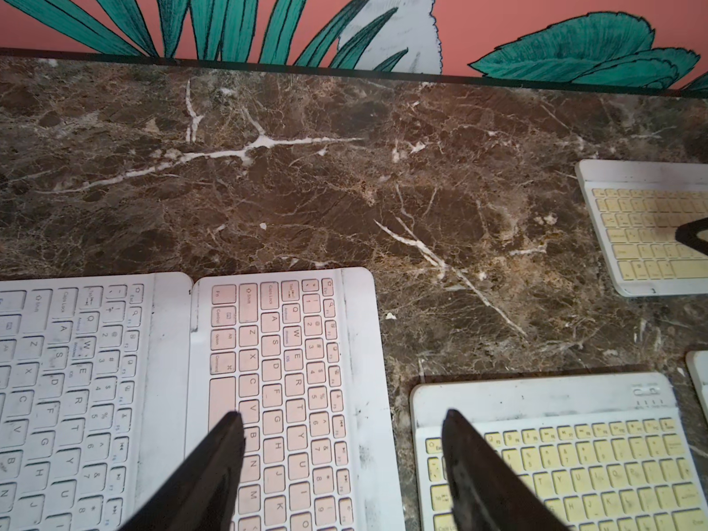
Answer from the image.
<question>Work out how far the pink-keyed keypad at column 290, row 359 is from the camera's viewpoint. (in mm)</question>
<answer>Roughly 232 millimeters</answer>
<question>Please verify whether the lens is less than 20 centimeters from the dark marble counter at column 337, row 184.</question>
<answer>No</answer>
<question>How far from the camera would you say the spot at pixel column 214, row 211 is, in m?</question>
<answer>Roughly 0.258 meters</answer>
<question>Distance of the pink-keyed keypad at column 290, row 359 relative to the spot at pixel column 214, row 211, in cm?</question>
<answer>Roughly 13.8 centimeters</answer>
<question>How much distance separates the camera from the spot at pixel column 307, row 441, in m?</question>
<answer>Roughly 0.219 meters</answer>
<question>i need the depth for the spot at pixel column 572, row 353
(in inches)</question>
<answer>Roughly 11.3 inches</answer>
